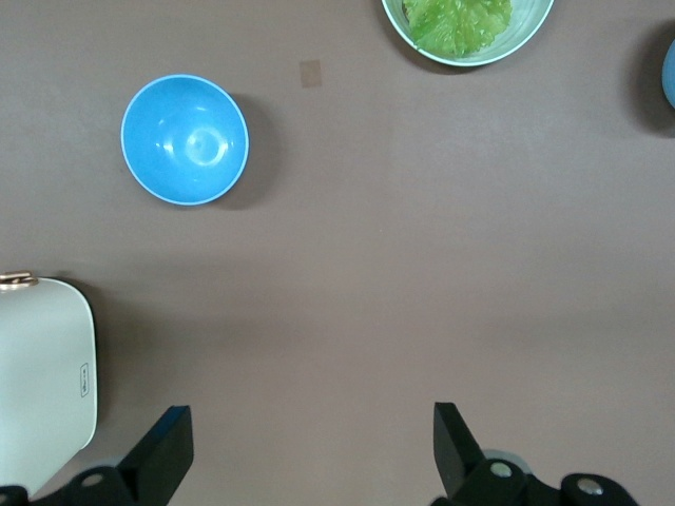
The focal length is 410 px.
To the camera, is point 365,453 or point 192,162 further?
point 365,453

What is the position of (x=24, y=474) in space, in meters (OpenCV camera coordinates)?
(-0.314, 0.216, 0.404)

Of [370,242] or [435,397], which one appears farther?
[435,397]

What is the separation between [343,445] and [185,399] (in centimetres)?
22.0

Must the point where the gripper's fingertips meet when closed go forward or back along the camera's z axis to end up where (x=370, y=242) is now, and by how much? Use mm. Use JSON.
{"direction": "forward", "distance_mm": 341}

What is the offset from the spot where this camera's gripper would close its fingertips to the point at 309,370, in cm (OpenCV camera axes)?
(-3.0, 8.5, 36.8)

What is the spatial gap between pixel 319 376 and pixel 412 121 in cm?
34.0

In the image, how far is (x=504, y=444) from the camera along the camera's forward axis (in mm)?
554

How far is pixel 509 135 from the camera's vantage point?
48.5cm

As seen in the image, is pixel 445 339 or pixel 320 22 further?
pixel 445 339

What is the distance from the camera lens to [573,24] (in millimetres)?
466

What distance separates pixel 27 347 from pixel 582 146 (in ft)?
2.120

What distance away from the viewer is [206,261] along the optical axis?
1.664 feet

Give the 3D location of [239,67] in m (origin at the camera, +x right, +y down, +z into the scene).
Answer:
(-0.117, -0.219, 0.470)

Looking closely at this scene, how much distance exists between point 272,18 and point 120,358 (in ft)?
1.508

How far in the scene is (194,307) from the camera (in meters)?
0.517

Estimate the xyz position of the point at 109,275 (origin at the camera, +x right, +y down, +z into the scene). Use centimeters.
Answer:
(-29.0, 2.3, 50.9)

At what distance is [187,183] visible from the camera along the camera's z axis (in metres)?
0.472

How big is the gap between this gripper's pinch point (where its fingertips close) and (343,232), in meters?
0.351

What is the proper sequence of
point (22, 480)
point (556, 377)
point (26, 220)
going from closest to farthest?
point (22, 480)
point (26, 220)
point (556, 377)

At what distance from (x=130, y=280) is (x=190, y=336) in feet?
0.336

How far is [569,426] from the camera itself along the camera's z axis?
0.551m

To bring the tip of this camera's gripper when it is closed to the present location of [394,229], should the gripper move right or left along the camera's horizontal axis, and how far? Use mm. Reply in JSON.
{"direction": "right", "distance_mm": 77}

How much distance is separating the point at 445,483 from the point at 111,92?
528 millimetres

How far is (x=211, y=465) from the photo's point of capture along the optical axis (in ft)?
1.821

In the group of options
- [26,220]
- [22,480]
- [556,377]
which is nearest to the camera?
[22,480]

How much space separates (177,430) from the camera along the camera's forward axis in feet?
0.446
